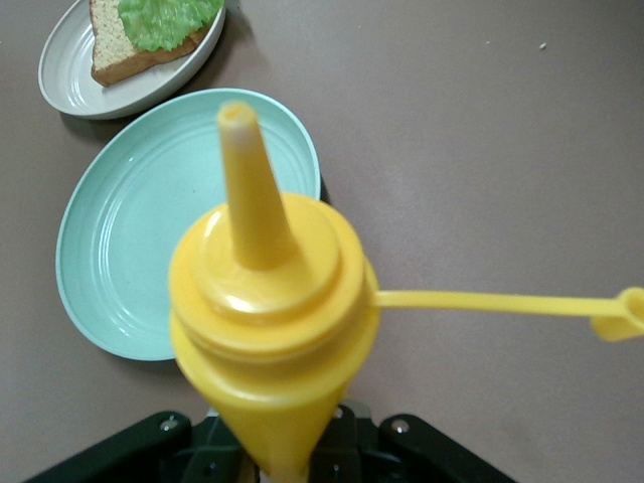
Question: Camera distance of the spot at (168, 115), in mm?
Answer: 303 millimeters.

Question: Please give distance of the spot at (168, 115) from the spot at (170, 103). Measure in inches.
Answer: 0.4 inches.

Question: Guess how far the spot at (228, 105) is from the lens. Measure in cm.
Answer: 29.2 centimeters.

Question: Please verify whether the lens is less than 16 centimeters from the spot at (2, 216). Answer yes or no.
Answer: No.

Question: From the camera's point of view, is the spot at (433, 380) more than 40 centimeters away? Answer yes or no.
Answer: No.

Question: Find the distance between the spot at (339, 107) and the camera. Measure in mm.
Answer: 289 millimeters.

